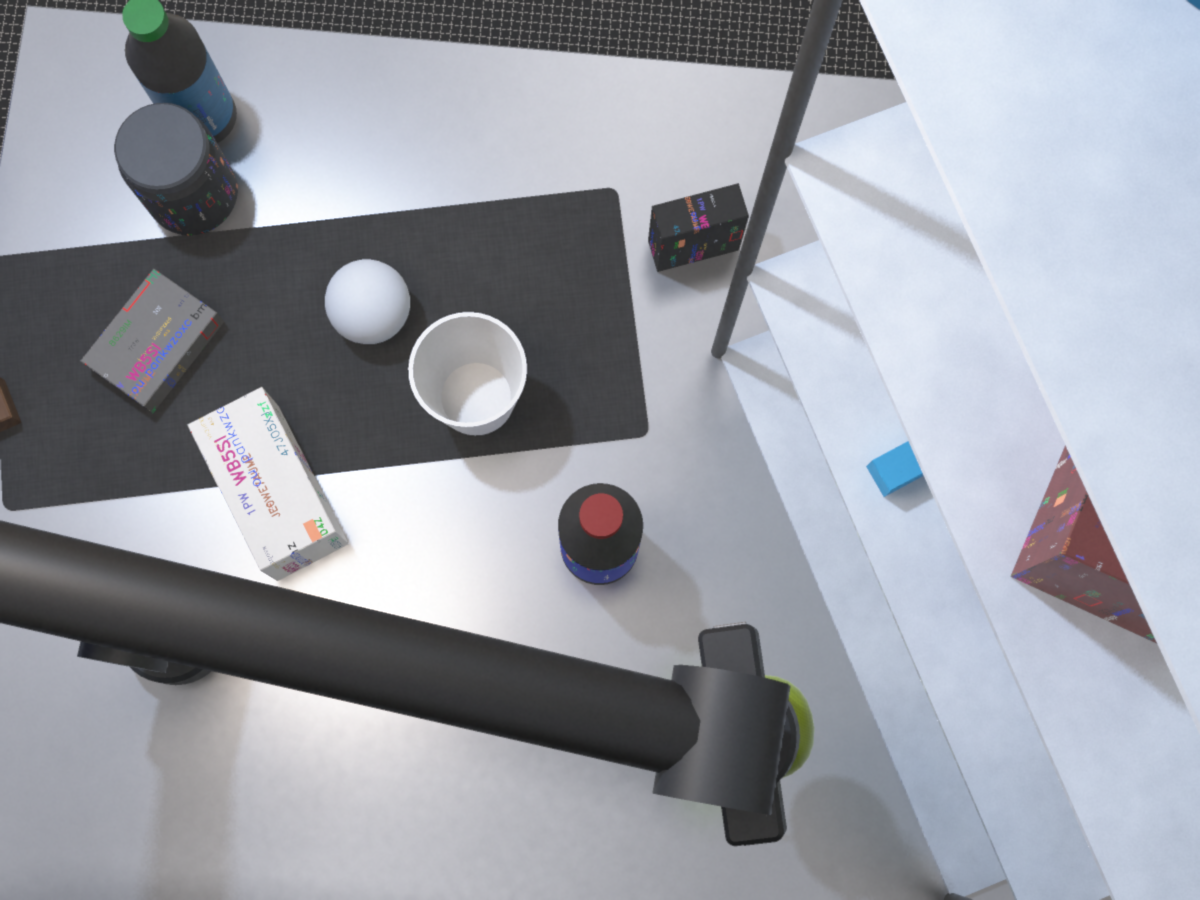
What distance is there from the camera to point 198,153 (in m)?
1.202

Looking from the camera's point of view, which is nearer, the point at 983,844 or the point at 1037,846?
the point at 1037,846

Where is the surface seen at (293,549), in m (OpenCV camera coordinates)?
(-0.228, 0.074, 1.180)

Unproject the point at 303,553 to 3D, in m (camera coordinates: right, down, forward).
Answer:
(-0.224, 0.078, 1.197)

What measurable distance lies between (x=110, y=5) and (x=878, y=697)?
135.9 centimetres

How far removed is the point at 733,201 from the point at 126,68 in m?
0.527

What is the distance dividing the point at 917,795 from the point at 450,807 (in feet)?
1.171

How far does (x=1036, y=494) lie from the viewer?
82.8 centimetres

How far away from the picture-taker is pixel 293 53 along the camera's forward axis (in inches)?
52.47

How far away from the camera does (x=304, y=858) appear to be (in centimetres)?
120.4

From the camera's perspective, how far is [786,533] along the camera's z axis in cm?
125.6

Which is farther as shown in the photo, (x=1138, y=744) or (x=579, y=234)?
(x=579, y=234)

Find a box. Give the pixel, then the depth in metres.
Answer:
(267, 485), 1.189 metres

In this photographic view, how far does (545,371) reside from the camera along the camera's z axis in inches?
50.34

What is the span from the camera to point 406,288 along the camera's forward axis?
49.22 inches

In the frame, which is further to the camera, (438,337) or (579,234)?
(579,234)

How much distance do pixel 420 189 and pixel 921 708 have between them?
0.580 meters

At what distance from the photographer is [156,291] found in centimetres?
126.1
